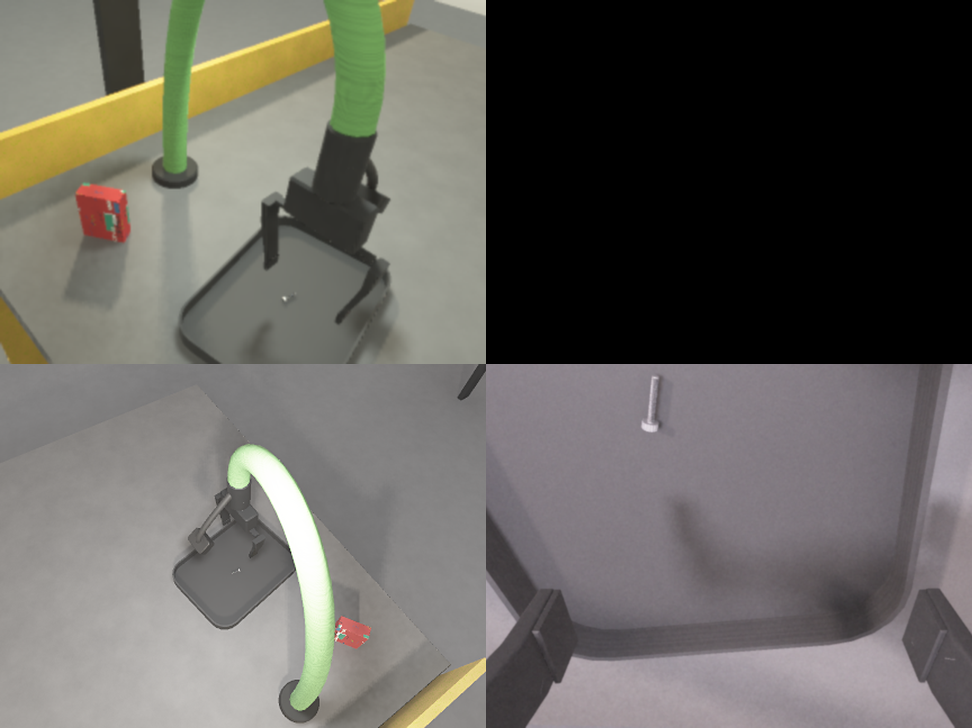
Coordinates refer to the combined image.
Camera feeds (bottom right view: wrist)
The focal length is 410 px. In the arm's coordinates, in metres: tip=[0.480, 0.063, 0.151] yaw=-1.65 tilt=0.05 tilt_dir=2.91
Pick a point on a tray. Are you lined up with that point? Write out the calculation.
Tray: pixel (715, 495)
Where the gripper would land: (741, 473)
Offset right in the picture ~ -0.014 m
Offset up in the picture ~ -0.012 m
Picture right, in the arm's axes = (cos(yaw), sin(yaw)) = (cos(-1.65), sin(-1.65)) = (-0.079, -0.997)
Picture up, in the arm's axes = (-sin(yaw), cos(yaw)) = (0.997, -0.079)
Move = offset right * picture right + offset up * picture up = -0.014 * (-0.079, -0.997) + (-0.012) * (0.997, -0.079) = (-0.011, 0.015) m
Target = tip + move = (0.480, 0.063) + (-0.011, 0.015) = (0.469, 0.078) m
Length of the move = sqrt((-0.011)**2 + 0.015**2) = 0.019 m
Lined up (within 0.02 m)? 0.019 < 0.02, so yes
